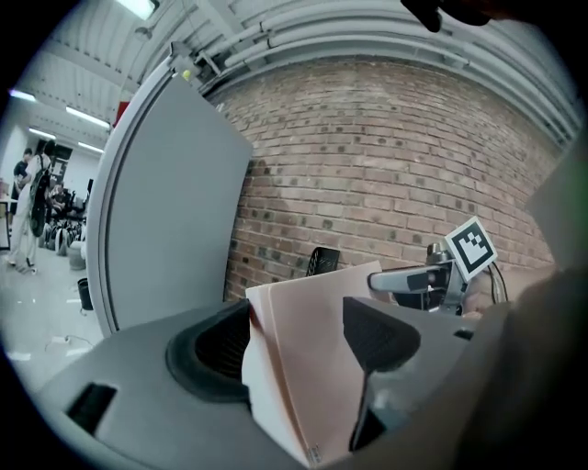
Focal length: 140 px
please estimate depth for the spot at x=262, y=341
Roughly 7.6 centimetres.
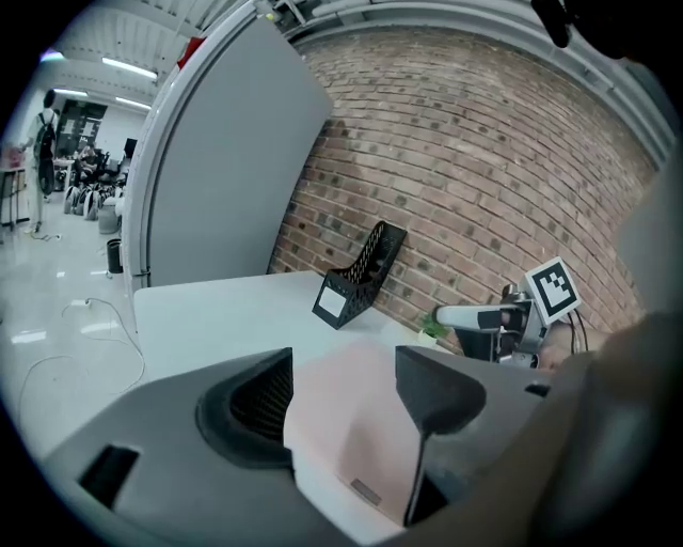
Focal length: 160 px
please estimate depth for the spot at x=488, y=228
Roughly 41.9 centimetres.
